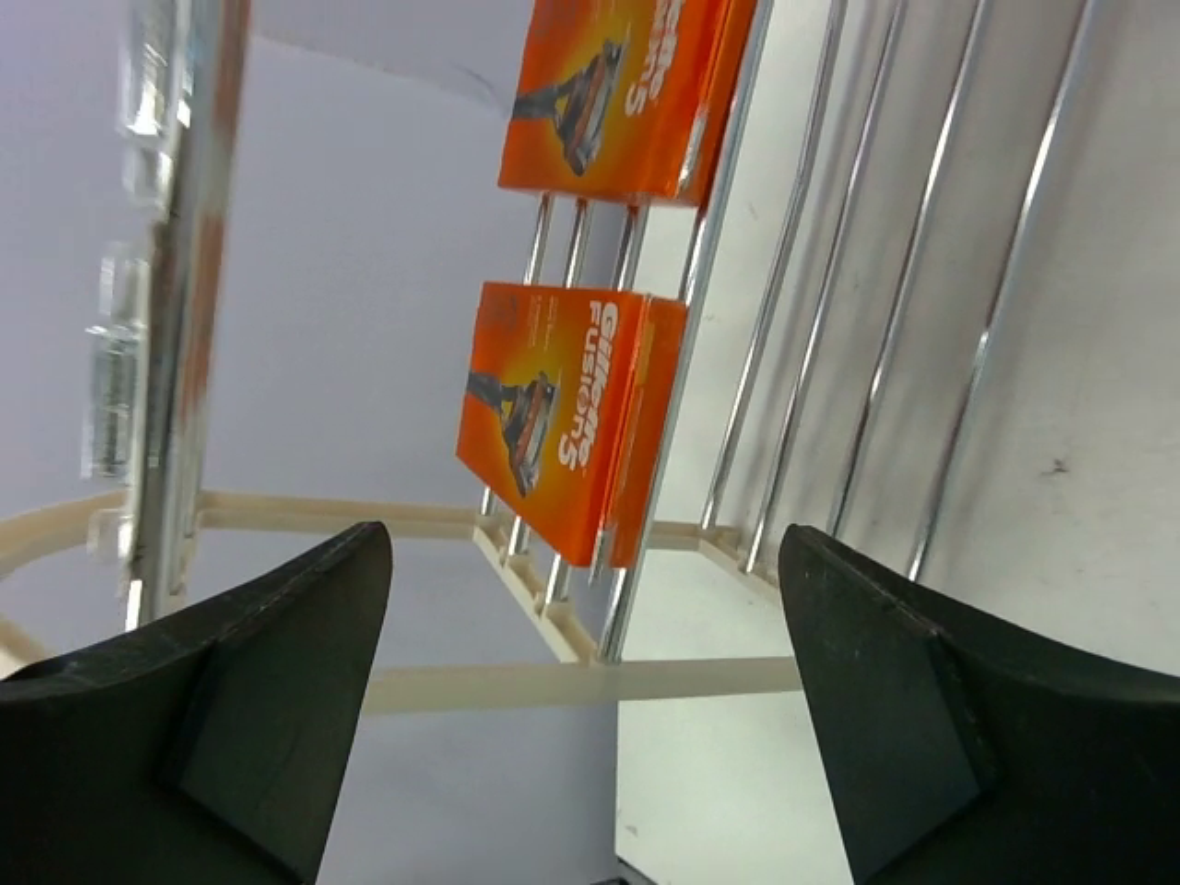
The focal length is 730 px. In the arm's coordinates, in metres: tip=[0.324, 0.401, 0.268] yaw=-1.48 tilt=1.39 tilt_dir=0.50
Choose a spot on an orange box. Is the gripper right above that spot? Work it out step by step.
Orange box: at (572, 373)
Where the gripper would land: right of the image
Error right in the image: about -0.107 m
Error up in the image: about 0.076 m
Image right, in the arm's axes = (cos(yaw), sin(yaw)) = (cos(-1.48), sin(-1.48)) = (0.091, -0.996)
Image up, in the arm's axes = (-sin(yaw), cos(yaw)) = (0.996, 0.091)
Move = error right * image right + error up * image up = -0.107 * (0.091, -0.996) + 0.076 * (0.996, 0.091) = (0.066, 0.113) m
Goal = tip + move = (0.324, 0.401) + (0.066, 0.113) = (0.390, 0.514) m
Distance to move = sqrt(0.066^2 + 0.113^2) = 0.131 m
Lined up (within 0.02 m)? 0.131 >= 0.02, so no
